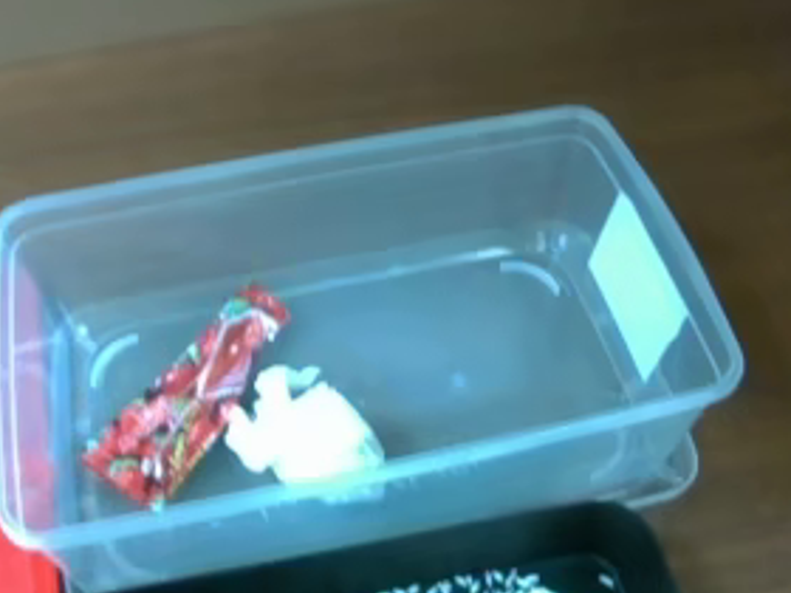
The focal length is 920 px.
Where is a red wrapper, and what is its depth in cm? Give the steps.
Pixel: (156, 439)
Edges: (117, 485), (280, 306)
Size in pixels = √((280 − 117)² + (485 − 306)²) = 242 px
True size ≈ 12.9 cm
Depth = focal length × true size / size in pixels = 920 × 12.9 / 242 = 49.0 cm
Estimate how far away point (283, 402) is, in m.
0.452
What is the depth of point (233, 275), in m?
0.511
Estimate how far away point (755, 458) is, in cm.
47.9
